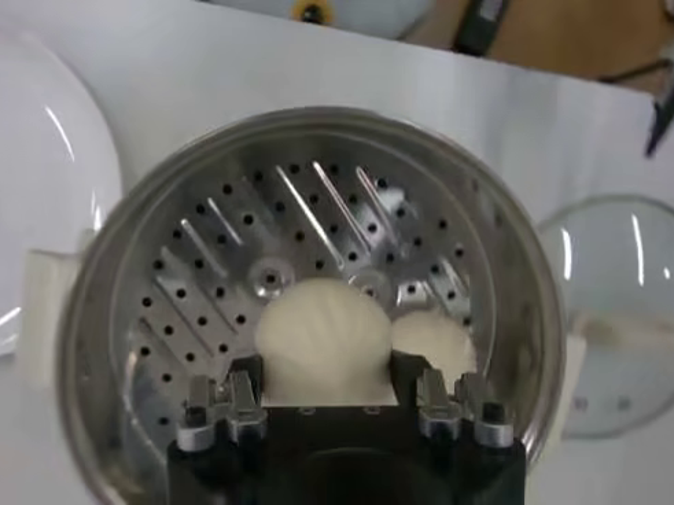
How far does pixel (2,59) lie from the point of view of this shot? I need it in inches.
14.9

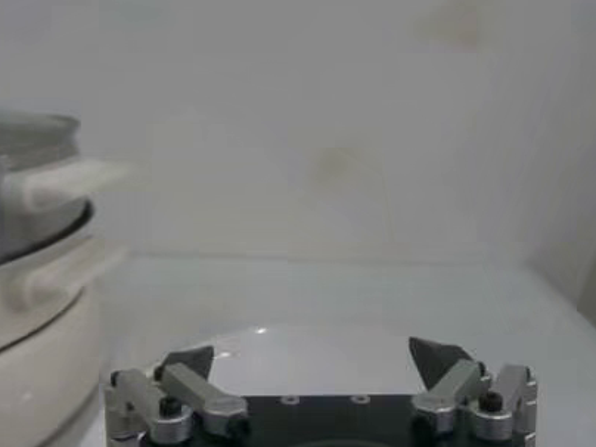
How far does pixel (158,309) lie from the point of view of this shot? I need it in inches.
22.0

